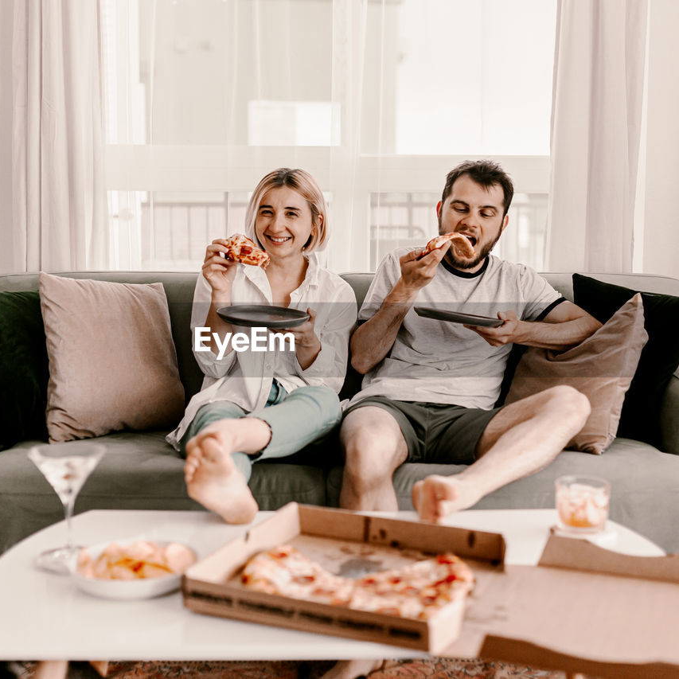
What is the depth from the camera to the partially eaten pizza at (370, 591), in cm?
99.2
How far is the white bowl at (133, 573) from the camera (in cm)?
102.3
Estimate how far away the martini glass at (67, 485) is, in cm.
116.9
